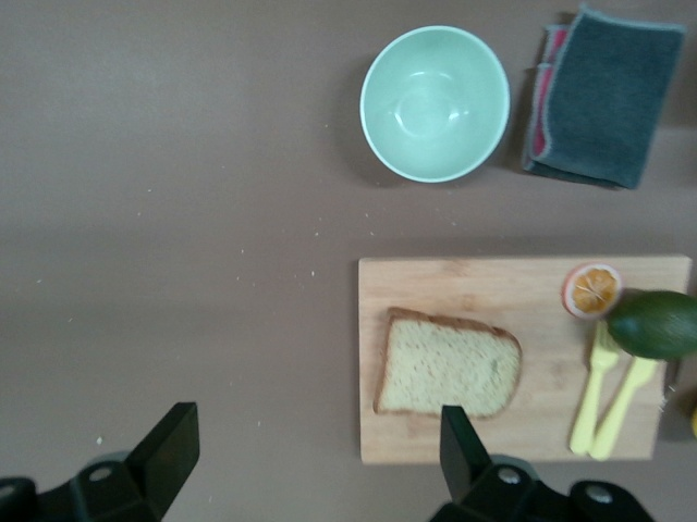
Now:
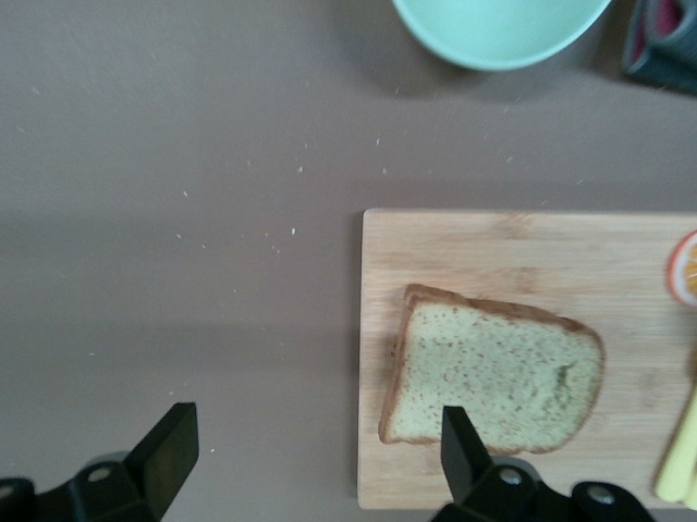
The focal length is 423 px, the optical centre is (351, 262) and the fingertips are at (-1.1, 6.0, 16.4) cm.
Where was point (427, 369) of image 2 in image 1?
[403, 363]
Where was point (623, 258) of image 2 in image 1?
[532, 286]
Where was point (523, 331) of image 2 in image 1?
[465, 336]
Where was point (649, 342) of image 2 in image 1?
[555, 342]
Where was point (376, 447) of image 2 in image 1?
[372, 418]
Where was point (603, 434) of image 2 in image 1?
[528, 406]
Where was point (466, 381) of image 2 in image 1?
[429, 370]
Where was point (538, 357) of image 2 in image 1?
[476, 353]
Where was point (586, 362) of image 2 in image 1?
[509, 357]
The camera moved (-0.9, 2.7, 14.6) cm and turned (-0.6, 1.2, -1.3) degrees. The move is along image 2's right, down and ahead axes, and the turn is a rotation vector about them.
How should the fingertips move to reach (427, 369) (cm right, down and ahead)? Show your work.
Same point in image 1: (403, 363)
Lens distortion: small
With the camera's turn undone = (403, 363) rotated by (0.6, -1.2, 1.3) degrees = (392, 359)
Shift in x = 392 - 427 = -35 px
Pixels from centre = 392 - 351 = 41 px
Depth = (focal length * move right - pixels from centre * move ahead) / shift = (423 * (-0.9) - 41 * 14.6) / (-35) = (-380.7 - 598.6) / (-35) = -979.3 / (-35) = 28.0 cm
Right of the camera = (x - centre x) * depth / focal length = (427 - 351) * 28.0 / 423 = 5.0 cm
Down from the camera = (y - centre y) * depth / focal length = (369 - 262) * 28.0 / 423 = 7.1 cm
Offset = (right, down, depth) - fingertips = (5.0, 7.1, 28.0) - (-1.1, 6.0, 16.4) = (6.1, 1.1, 11.6) cm
Between the fingers? no
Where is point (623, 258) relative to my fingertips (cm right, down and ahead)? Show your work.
Same point in image 1: (532, 286)
Lens distortion: small
With the camera's turn undone = (532, 286) rotated by (0.6, -1.2, 1.3) degrees = (521, 285)
Shift in x = 521 - 623 = -102 px
Pixels from centre = 521 - 351 = 170 px
Depth = (focal length * move right - pixels from centre * move ahead) / shift = (423 * (-0.9) - 170 * 14.6) / (-102) = (-380.7 - 2482) / (-102) = -2862.7 / (-102) = 28.1 cm
Right of the camera: about 18.3 cm
Down from the camera: about -0.3 cm
Offset = (right, down, depth) - fingertips = (18.3, -0.3, 28.1) - (-1.1, 6.0, 16.4) = (19.4, -6.3, 11.7) cm
Between the fingers? no
